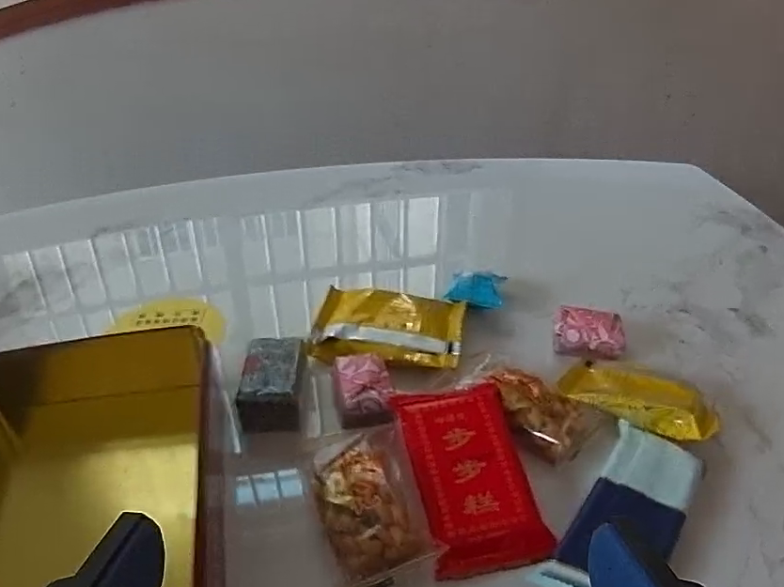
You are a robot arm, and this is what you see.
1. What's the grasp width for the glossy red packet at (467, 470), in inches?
2.1 in.
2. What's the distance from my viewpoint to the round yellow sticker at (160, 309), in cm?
44.1 cm.
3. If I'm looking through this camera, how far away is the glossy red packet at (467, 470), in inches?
11.2 in.
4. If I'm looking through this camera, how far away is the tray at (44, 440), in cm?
32.1 cm.
